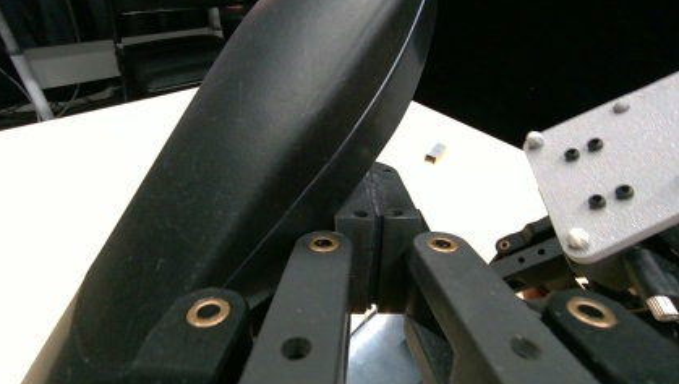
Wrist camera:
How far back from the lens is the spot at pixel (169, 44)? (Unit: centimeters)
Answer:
128.0 centimeters
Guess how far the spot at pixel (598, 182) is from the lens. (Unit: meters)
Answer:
0.110 meters
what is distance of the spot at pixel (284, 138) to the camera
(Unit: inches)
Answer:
3.0 inches
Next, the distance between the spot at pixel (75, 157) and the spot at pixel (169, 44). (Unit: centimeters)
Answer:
111.2 centimeters
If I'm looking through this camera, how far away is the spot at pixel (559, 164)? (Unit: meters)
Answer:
0.122 meters
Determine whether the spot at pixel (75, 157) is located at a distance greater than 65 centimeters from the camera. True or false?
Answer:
false
